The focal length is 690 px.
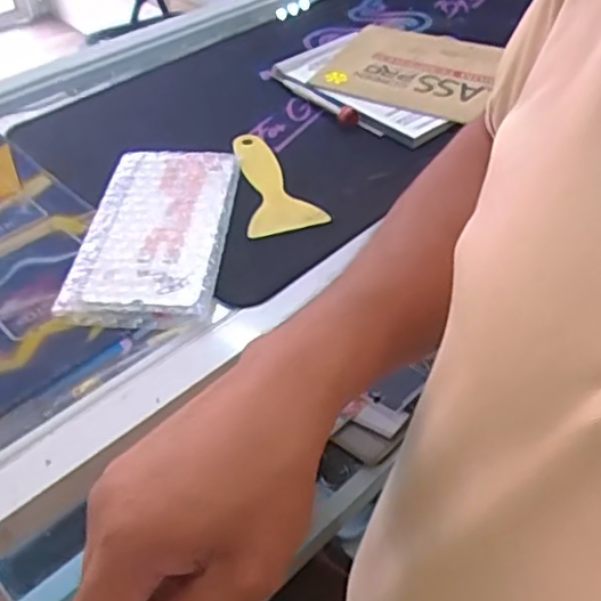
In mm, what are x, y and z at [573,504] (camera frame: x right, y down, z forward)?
(77, 57, 195)

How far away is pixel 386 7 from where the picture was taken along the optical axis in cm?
72.9

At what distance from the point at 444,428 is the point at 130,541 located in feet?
0.403

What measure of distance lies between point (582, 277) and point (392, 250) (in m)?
0.171

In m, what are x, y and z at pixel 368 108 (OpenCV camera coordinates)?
(0.056, -0.156, 0.552)

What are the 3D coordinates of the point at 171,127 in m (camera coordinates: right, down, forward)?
(-0.120, -0.161, 0.632)

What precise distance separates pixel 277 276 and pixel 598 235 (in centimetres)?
26.0

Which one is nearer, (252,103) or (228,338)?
(228,338)

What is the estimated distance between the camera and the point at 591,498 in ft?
0.621

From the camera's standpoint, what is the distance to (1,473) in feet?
1.095

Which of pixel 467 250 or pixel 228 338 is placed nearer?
pixel 467 250

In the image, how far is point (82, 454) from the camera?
341 millimetres

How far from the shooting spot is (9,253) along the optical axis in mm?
438

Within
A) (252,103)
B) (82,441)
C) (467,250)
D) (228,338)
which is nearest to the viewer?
(467,250)

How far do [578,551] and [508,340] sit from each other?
0.206 feet

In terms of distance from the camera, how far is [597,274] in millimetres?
186

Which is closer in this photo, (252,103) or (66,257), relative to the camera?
(66,257)

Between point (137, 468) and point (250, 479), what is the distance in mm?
46

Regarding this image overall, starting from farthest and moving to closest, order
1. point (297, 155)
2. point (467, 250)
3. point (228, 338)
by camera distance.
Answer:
point (297, 155)
point (228, 338)
point (467, 250)

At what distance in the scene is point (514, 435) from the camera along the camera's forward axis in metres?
0.215

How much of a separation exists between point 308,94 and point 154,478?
15.57 inches

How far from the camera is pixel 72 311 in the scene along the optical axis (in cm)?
39.8

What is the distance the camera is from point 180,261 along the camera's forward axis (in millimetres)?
427
